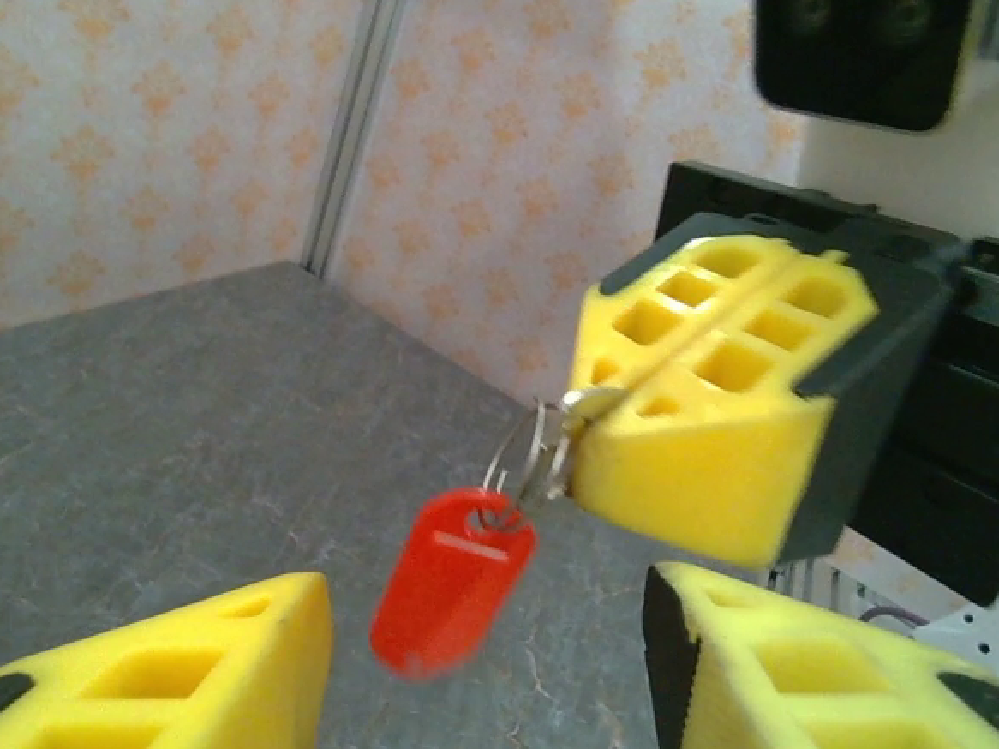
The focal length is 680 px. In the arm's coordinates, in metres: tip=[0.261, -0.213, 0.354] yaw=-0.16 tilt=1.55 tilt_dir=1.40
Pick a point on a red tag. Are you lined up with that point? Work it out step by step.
Red tag: at (454, 575)
Where the gripper would land, going straight down: (481, 619)
Offset right in the picture: about -0.005 m
Offset up in the picture: about 0.004 m
Picture right, in the arm's axes = (cos(yaw), sin(yaw)) = (cos(-0.16), sin(-0.16)) = (0.987, -0.159)
Picture up, in the arm's axes = (-sin(yaw), cos(yaw)) = (0.159, 0.987)
Move = offset right * picture right + offset up * picture up = -0.005 * (0.987, -0.159) + 0.004 * (0.159, 0.987) = (-0.004, 0.005) m
Goal = tip + move = (0.261, -0.213) + (-0.004, 0.005) = (0.257, -0.208) m
Length of the move = sqrt((-0.004)^2 + 0.005^2) = 0.006 m
Lined up (within 0.02 m)? 0.006 < 0.02, so yes
